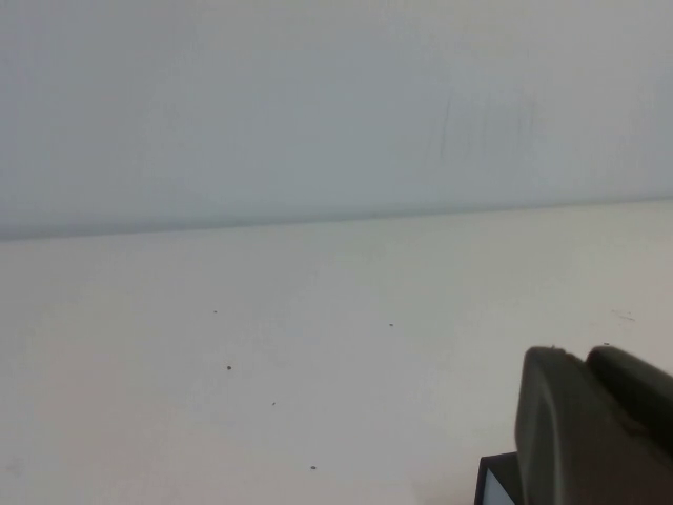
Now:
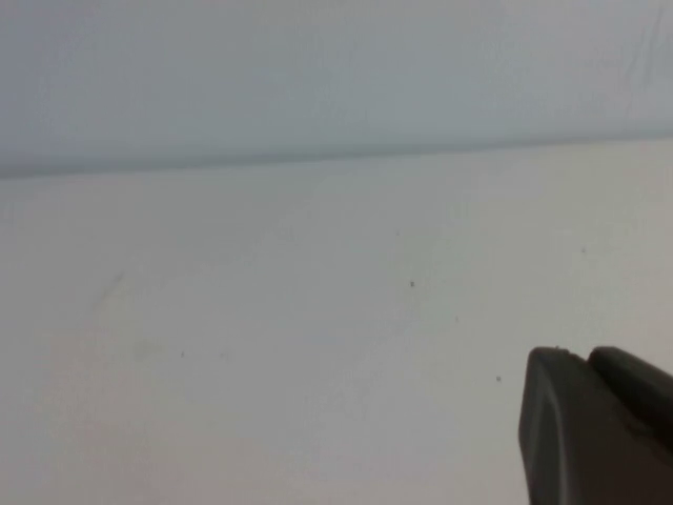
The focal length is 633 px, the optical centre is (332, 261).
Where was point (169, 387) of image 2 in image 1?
out of view
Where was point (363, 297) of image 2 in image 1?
[185, 403]
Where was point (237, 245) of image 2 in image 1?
[43, 353]
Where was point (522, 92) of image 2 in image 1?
[337, 191]
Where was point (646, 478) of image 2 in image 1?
on the gripper
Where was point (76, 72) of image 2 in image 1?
out of view
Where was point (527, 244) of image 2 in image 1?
[347, 337]
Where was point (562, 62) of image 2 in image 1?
[371, 166]
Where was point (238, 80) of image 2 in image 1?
[48, 175]
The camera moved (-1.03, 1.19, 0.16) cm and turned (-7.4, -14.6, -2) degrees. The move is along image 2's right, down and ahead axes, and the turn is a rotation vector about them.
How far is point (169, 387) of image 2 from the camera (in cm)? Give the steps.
Match in image 1: out of view, so can't triangulate
Estimated depth ≈ 39.9 cm
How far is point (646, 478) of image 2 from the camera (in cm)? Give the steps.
Match in image 1: it moves with the camera, so can't triangulate
Estimated depth ≈ 6.8 cm
